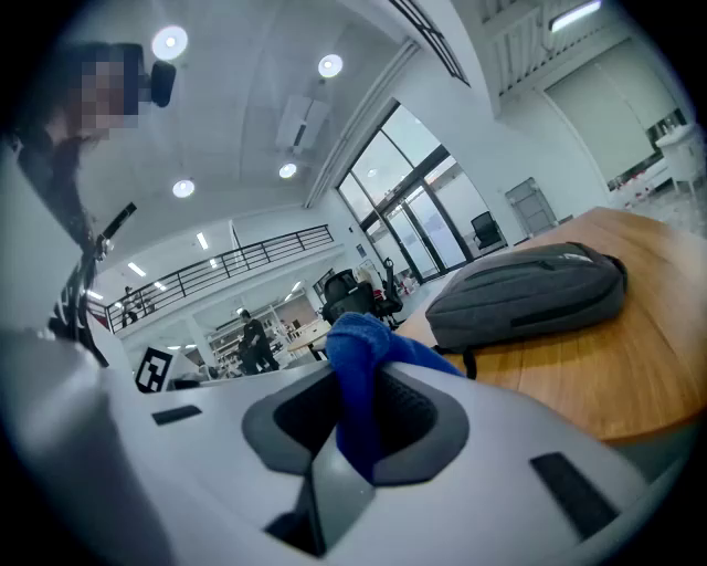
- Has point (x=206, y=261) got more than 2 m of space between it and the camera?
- yes
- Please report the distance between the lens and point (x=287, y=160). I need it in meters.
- 4.701 m
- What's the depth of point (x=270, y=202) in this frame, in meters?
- 5.486 m
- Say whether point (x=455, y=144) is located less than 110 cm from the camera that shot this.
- no
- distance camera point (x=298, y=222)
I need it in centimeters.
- 615.3 cm
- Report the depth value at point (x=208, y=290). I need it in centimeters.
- 363.3 cm
